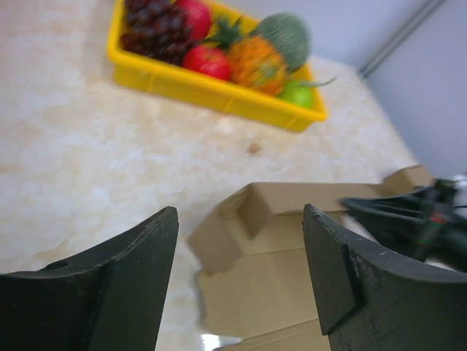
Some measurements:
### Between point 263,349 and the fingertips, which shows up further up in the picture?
The fingertips are further up in the picture.

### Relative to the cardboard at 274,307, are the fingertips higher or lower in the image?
The fingertips are higher in the image.

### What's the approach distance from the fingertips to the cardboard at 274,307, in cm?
Something like 1.8 cm.

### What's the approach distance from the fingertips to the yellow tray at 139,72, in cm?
Something like 27.4 cm.

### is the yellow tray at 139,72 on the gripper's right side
No

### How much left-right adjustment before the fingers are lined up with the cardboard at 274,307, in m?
0.044 m to the right, roughly.

